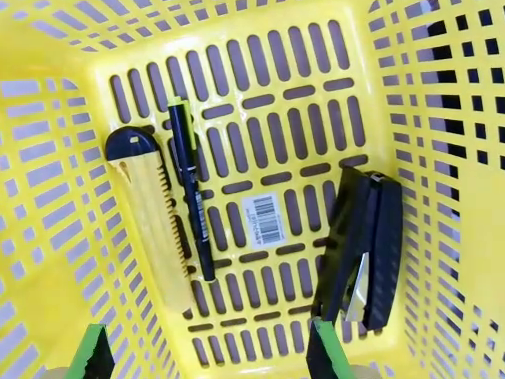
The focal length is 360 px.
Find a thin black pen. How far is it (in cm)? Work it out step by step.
Location: (192, 193)
Edges: (175, 100), (204, 279)
Size in pixels = √((204 − 175)² + (279 − 100)²) = 181 px
Actual size ≈ 12.9 cm
Depth = focal length × actual size ÷ size in pixels = 360 × 12.9 ÷ 181 = 25.7 cm
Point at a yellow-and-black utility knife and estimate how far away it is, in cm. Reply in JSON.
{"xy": [151, 224], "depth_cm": 24.5}
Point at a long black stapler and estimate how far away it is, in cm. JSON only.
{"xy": [365, 248], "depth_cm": 22.0}
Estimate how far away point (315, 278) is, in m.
0.264
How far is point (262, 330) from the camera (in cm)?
28.3
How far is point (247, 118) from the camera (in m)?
0.231
